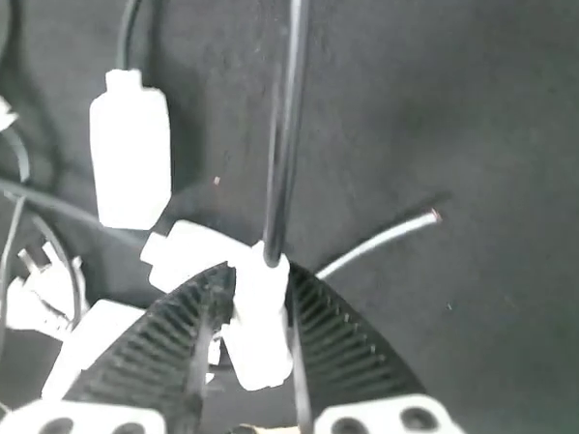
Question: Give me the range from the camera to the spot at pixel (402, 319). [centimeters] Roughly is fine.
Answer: It's roughly 23 cm from the lens.

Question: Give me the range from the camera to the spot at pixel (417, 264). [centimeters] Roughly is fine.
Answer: It's roughly 21 cm from the lens.

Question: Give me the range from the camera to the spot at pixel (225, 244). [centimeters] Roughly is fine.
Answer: It's roughly 19 cm from the lens.

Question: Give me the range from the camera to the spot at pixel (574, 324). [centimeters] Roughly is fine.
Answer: It's roughly 22 cm from the lens.

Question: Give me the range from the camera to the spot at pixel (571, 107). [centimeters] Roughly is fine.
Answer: It's roughly 17 cm from the lens.

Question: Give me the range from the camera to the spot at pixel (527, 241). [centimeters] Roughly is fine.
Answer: It's roughly 20 cm from the lens.

